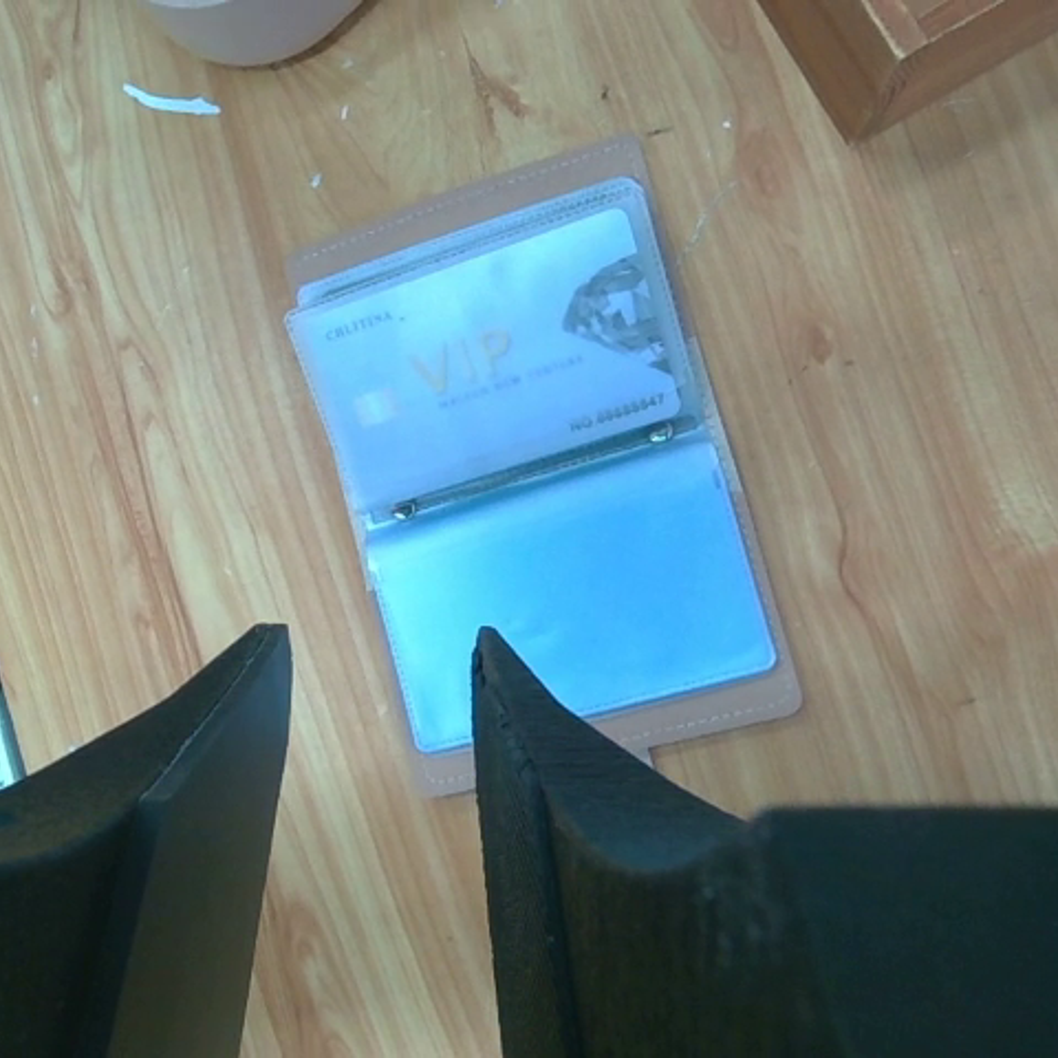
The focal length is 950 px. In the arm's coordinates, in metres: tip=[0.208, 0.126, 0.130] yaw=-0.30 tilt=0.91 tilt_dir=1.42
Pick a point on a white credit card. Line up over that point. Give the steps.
White credit card: at (486, 364)
Spot straight below the gripper: (467, 608)
Error right in the image ≈ 0.006 m
Error up in the image ≈ 0.064 m
Image right, in the arm's axes = (cos(yaw), sin(yaw)) = (cos(-0.30), sin(-0.30)) = (0.955, -0.296)
Image up, in the arm's axes = (-sin(yaw), cos(yaw)) = (0.296, 0.955)
Move = error right × image right + error up × image up = 0.006 × (0.955, -0.296) + 0.064 × (0.296, 0.955) = (0.025, 0.059) m
New position = tip + move = (0.208, 0.126) + (0.025, 0.059) = (0.233, 0.185) m
Distance to move = √(0.025² + 0.059²) = 0.064 m
Lined up before moving (within 0.02 m)? 0.064 ≥ 0.02, so no
